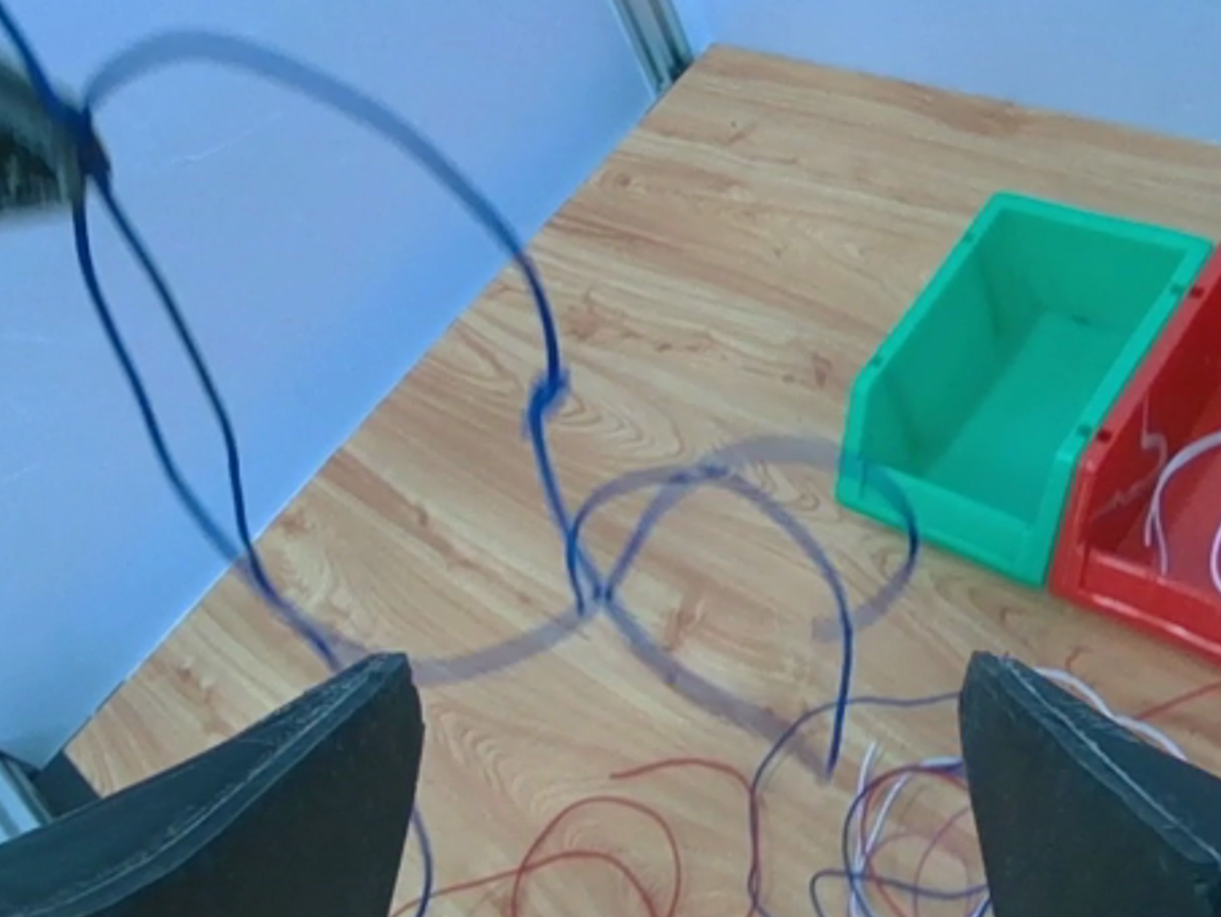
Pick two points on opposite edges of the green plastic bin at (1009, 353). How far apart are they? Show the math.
Physical size ≈ 18.4 cm
Edges: (922, 535), (1086, 211)
Size in the image = √((1086 − 922)² + (535 − 211)²) = 363 px
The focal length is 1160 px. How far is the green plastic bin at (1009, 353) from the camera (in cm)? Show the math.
Depth = focal length × physical size ÷ size in the image = 1160 × 18.4 ÷ 363 = 58.8 cm
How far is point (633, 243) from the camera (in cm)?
82.1
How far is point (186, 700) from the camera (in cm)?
73.4
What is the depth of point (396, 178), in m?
0.828
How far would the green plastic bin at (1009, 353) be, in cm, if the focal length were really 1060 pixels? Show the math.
Depth = focal length × physical size ÷ size in the image = 1060 × 18.4 ÷ 363 = 53.7 cm
